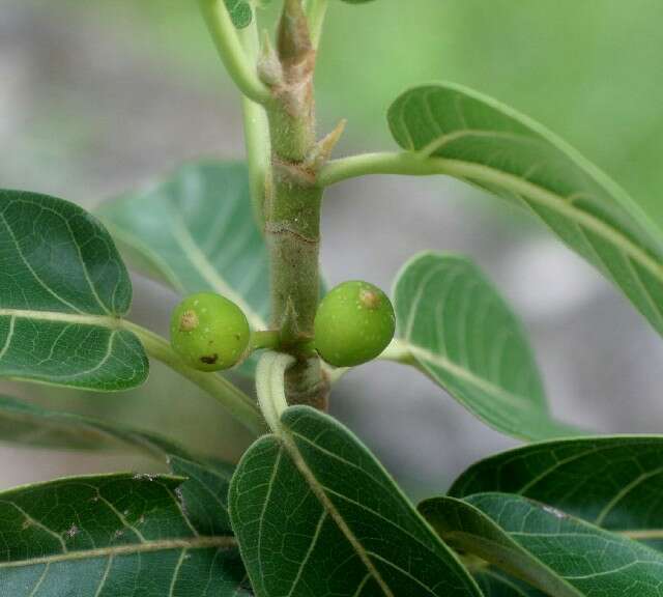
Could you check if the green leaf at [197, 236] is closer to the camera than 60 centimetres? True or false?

True.

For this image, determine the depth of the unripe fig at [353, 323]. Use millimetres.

It's 174 millimetres away.

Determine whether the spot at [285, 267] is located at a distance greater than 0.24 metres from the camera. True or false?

False.

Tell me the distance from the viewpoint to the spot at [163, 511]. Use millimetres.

That's 183 millimetres.

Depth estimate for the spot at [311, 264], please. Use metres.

Roughly 0.185 metres from the viewpoint.

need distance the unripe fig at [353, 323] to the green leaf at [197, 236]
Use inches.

It's about 4.9 inches.

